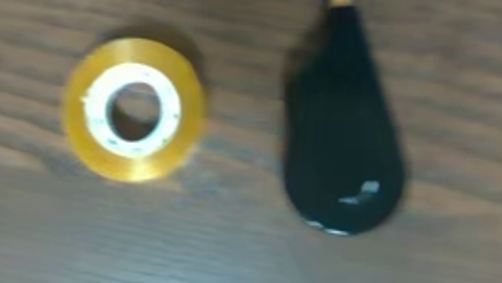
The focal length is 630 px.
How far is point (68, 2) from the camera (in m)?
0.267
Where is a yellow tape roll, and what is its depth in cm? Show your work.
Pixel: (129, 60)
Edges: (133, 39), (133, 181)
Apparent size = 181 - 39 = 142 px
Physical size ~ 5.5 cm
Distance from the camera = focal length * physical size / apparent size = 630 * 5.5 / 142 = 24.4 cm
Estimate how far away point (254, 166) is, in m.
0.253
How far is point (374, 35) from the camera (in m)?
0.250
